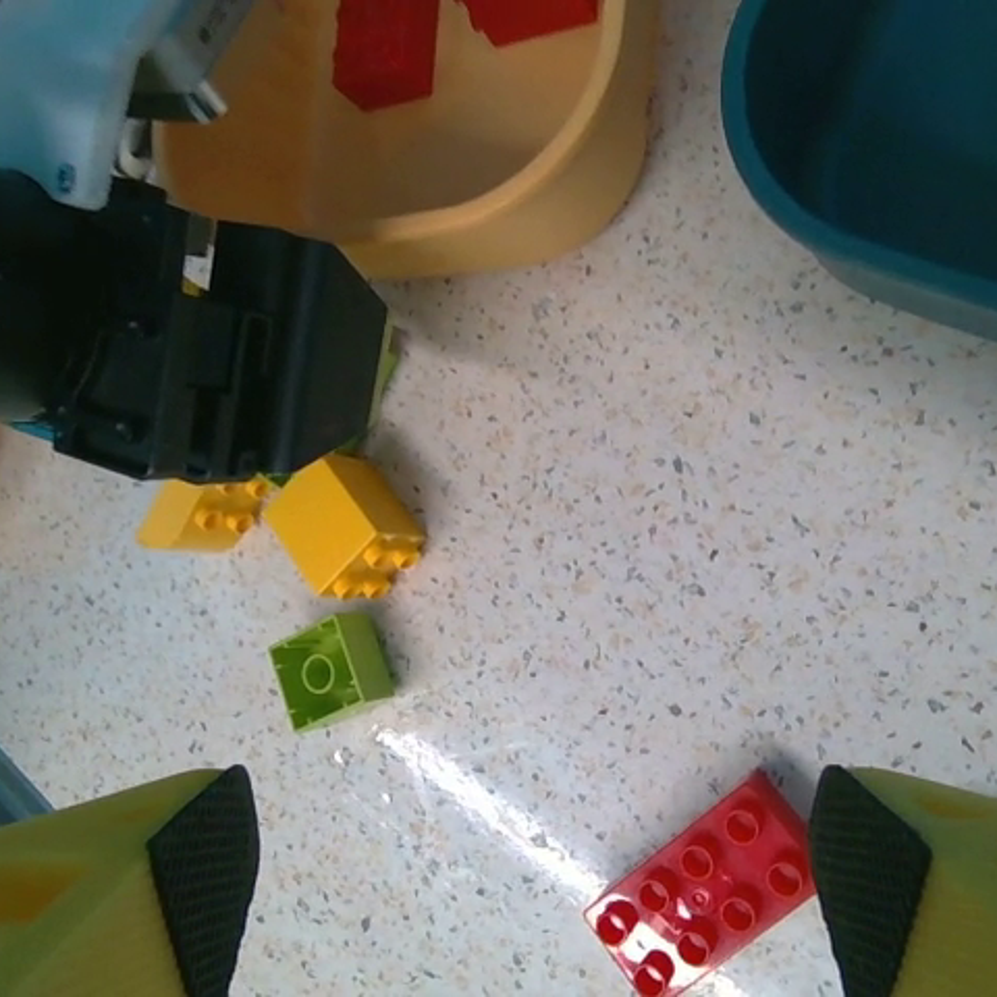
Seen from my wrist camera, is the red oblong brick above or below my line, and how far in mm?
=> 116 millimetres down
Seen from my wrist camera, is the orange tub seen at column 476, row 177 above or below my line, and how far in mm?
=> 50 millimetres up
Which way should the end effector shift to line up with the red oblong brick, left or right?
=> right
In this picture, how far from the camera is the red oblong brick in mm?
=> about 218 millimetres
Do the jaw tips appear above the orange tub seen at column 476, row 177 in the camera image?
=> no
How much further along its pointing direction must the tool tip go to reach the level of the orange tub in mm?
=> about 241 millimetres
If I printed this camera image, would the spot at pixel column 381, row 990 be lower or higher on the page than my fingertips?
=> lower
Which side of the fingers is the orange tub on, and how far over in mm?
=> 18 millimetres left
